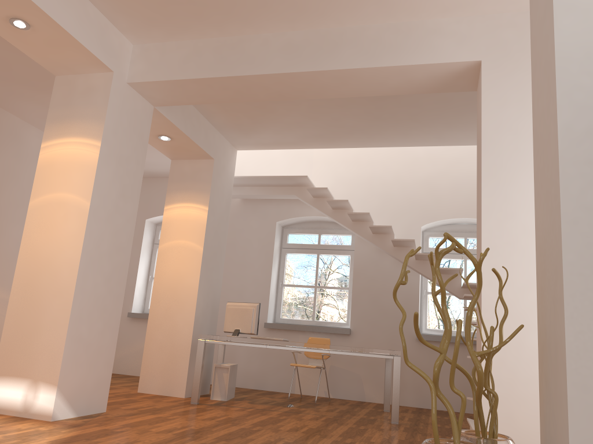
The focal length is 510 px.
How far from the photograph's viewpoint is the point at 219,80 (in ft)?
15.2

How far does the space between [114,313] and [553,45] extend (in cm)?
430

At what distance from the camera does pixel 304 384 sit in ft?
25.0

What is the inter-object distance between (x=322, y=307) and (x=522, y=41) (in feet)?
22.5

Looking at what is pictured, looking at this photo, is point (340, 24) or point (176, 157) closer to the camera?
point (340, 24)

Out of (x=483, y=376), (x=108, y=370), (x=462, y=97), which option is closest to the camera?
(x=483, y=376)

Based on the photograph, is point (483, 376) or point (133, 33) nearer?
point (483, 376)

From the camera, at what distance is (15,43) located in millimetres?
4294

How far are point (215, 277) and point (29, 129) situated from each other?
3.34m

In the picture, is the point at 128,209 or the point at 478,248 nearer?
the point at 478,248

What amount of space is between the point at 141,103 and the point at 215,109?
125 centimetres

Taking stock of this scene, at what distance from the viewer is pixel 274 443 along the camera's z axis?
3.86 metres

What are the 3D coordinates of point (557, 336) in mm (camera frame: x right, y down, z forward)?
(646, 283, 1272)

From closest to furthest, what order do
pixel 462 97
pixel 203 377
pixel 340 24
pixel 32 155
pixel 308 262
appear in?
pixel 340 24 < pixel 462 97 < pixel 203 377 < pixel 32 155 < pixel 308 262

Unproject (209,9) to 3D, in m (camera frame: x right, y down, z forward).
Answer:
(-0.72, -1.78, 4.29)

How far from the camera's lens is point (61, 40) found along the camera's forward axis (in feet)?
13.8

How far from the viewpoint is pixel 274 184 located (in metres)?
7.66

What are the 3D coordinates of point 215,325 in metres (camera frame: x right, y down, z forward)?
(-1.08, 1.38, 6.86)

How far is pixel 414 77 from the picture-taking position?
4.31 m

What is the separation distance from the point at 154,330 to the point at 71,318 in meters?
2.26

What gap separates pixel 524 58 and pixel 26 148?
632 centimetres

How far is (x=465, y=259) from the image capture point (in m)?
7.78

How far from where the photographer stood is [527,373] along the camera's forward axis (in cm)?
338
